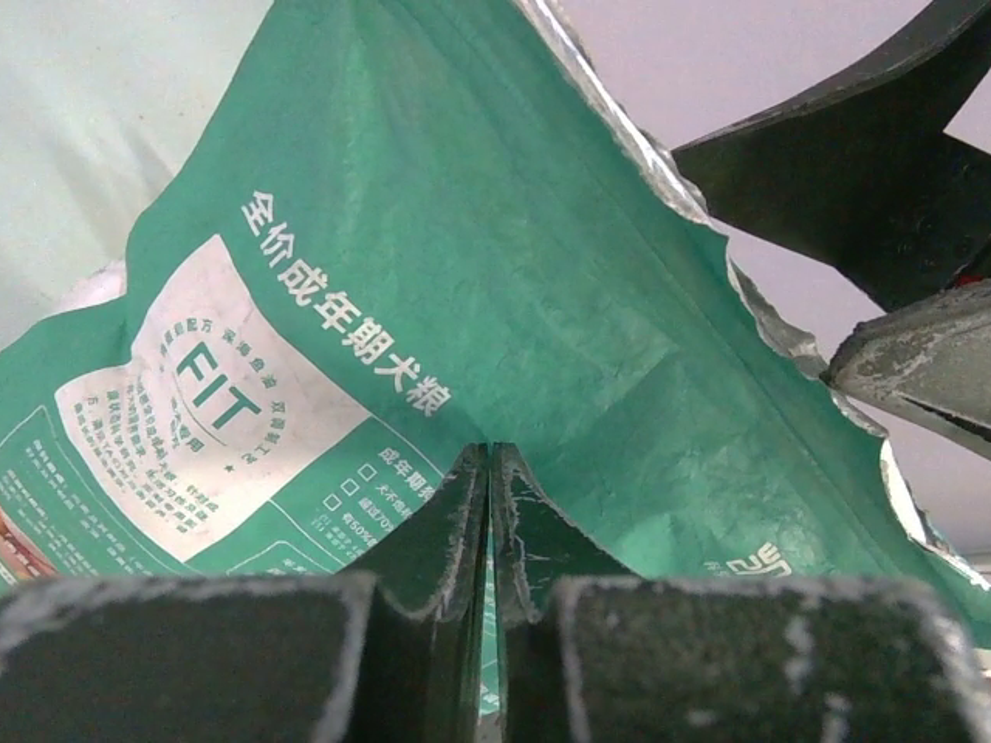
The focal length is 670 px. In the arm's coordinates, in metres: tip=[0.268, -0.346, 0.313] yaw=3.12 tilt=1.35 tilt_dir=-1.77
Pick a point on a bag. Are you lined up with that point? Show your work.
Bag: pixel (425, 277)
Where the gripper would land, going straight down: (488, 457)
Error right in the picture ≈ -0.030 m
Error up in the picture ≈ 0.027 m
Picture right, in the arm's axes = (cos(yaw), sin(yaw)) = (cos(3.12), sin(3.12)) = (-1.000, 0.022)
Picture up, in the arm's axes = (-sin(yaw), cos(yaw)) = (-0.022, -1.000)
Move = error right × picture right + error up × picture up = -0.030 × (-1.000, 0.022) + 0.027 × (-0.022, -1.000) = (0.029, -0.028) m
New position = tip + move = (0.268, -0.346) + (0.029, -0.028) = (0.297, -0.374) m
Length of the move = √(0.029² + (-0.028)²) = 0.040 m
Lined up (within 0.02 m)? 0.040 ≥ 0.02, so no
